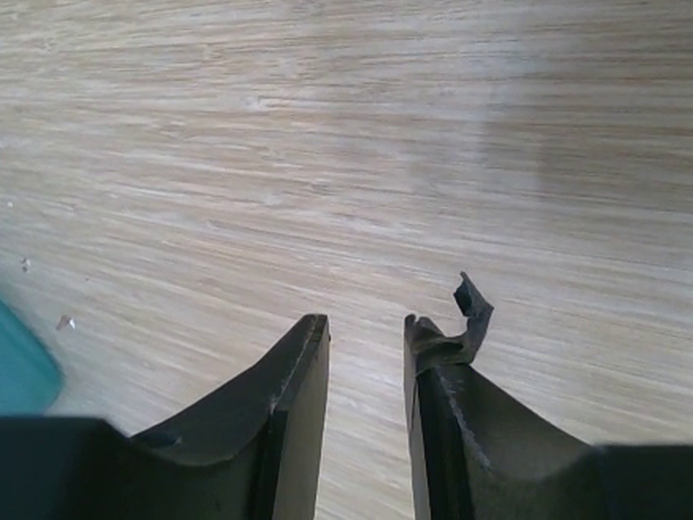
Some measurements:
For this image, is the camera closer to the point at column 380, row 310 or not, when compared with the point at column 499, row 145?
Options: No | Yes
Answer:
No
What distance is there between the point at column 631, row 215 and the point at column 38, row 108?
Options: 1151 mm | 242 mm | 528 mm | 111 mm
Answer:
242 mm
the point at column 665, row 282 vs the point at column 307, row 455, which is further away
Options: the point at column 665, row 282 | the point at column 307, row 455
Answer:
the point at column 665, row 282
